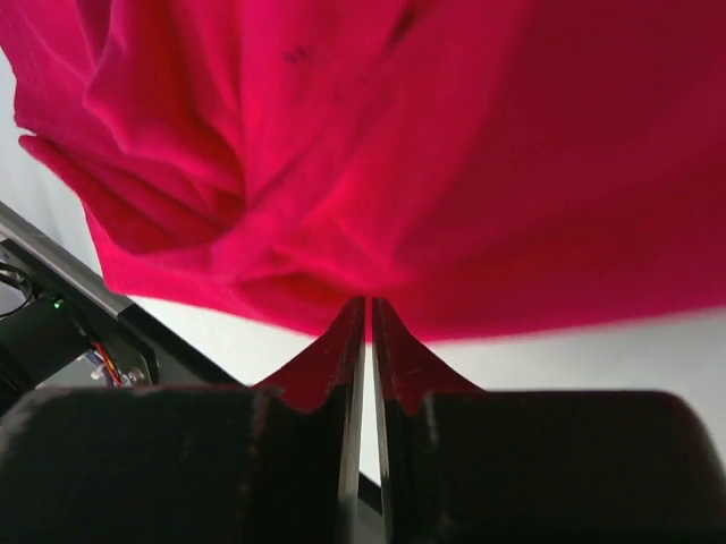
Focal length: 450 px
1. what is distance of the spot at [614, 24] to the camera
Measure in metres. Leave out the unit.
0.096
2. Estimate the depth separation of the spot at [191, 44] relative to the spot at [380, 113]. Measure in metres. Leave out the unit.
0.021
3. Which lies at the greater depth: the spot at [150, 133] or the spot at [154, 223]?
spot at [154, 223]
